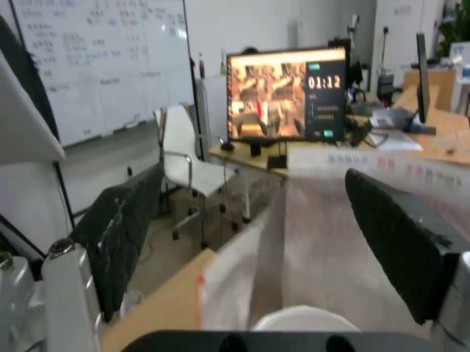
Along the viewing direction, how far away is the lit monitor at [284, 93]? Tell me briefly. Relative to the camera, the lit monitor at [284, 93] sits at a depth of 129.6 cm.
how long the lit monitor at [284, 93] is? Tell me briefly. At its longest, the lit monitor at [284, 93] measures roughly 63.1 cm.
